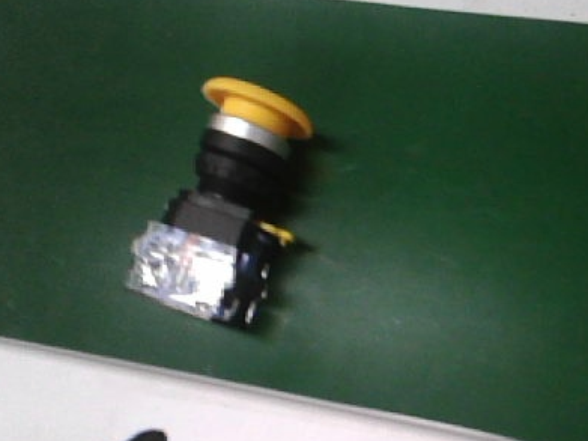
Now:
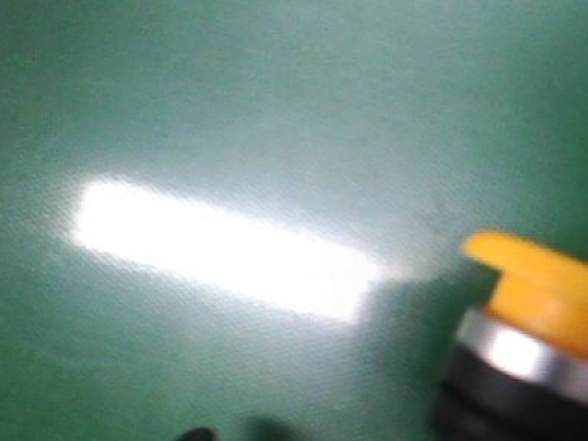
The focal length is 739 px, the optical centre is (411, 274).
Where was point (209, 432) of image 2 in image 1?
on the gripper
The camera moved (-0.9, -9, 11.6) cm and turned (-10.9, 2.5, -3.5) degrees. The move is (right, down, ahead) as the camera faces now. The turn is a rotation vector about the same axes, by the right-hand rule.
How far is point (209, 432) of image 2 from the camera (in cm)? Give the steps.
Same point in image 1: it moves with the camera, so can't triangulate
Depth by eye ≈ 11.1 cm
